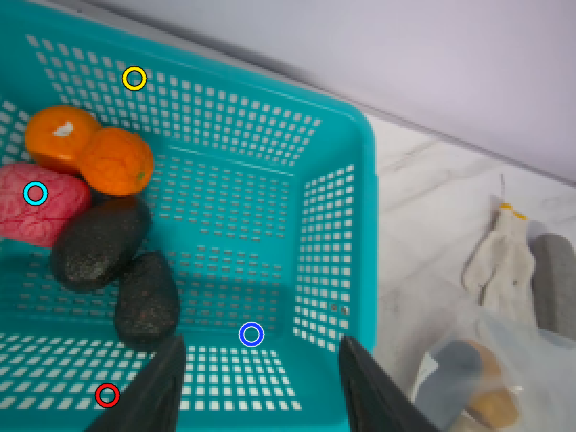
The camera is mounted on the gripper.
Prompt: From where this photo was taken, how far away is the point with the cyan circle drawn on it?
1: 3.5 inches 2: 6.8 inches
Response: 2

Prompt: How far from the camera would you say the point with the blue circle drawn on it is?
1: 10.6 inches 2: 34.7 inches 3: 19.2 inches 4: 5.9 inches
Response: 1

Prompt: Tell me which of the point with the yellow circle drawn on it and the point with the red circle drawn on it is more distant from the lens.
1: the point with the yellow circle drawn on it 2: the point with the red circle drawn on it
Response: 1

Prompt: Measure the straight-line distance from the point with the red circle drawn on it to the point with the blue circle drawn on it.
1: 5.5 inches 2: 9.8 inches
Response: 1

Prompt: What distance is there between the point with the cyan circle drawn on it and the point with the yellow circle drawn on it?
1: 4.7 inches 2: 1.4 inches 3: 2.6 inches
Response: 1

